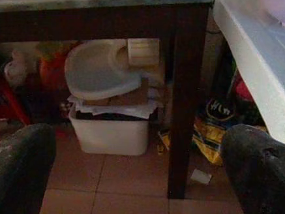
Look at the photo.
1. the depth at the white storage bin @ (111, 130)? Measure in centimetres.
100.7 cm from the camera.
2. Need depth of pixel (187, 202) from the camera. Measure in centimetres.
Looks like 92.6 cm.
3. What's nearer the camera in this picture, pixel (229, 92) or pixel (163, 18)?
That would be pixel (163, 18).
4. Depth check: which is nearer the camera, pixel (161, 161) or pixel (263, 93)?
Pixel (263, 93) is nearer.
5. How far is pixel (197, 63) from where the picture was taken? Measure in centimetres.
The depth is 60.5 cm.
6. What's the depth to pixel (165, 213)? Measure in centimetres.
89.4 cm from the camera.
